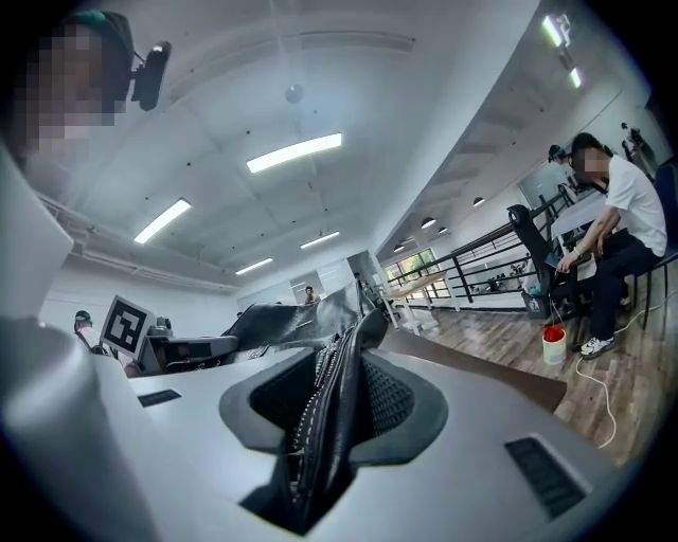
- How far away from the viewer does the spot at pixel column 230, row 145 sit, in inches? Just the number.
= 73.7
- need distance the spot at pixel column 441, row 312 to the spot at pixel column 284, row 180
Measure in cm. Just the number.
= 432.2
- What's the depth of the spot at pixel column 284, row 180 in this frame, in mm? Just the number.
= 3189
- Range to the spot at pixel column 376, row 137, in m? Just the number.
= 2.707
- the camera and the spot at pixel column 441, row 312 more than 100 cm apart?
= yep
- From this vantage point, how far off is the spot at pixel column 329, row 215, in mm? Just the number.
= 5257
